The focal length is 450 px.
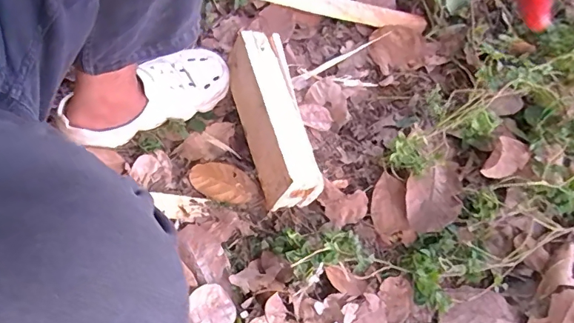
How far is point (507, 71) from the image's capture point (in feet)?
2.203

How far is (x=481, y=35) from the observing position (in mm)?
824

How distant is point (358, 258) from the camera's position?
64.2 centimetres

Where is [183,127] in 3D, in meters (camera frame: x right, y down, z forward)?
(-0.169, -0.054, 0.714)

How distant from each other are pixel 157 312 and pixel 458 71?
768mm

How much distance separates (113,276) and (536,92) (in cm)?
79.9

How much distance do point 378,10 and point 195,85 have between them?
15.82 inches

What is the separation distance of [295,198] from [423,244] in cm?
19.9

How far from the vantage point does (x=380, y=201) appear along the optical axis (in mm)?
712

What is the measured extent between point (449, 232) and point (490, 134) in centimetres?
18.3

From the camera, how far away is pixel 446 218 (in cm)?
67.5

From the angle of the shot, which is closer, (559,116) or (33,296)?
(33,296)

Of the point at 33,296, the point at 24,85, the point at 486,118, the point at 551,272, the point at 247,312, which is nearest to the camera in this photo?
the point at 33,296

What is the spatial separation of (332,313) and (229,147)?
0.988 feet

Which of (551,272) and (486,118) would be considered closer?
(551,272)

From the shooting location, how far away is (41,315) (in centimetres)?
14.6

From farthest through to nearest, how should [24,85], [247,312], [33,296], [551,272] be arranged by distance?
[551,272] → [247,312] → [24,85] → [33,296]

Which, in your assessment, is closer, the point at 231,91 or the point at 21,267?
the point at 21,267

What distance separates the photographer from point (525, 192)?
27.97 inches

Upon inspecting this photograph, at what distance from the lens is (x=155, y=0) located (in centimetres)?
53.4

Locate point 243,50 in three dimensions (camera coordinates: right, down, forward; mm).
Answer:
(-71, -171, 705)

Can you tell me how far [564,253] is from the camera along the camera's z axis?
697 millimetres

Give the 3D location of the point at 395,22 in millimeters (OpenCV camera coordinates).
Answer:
(196, -257, 886)
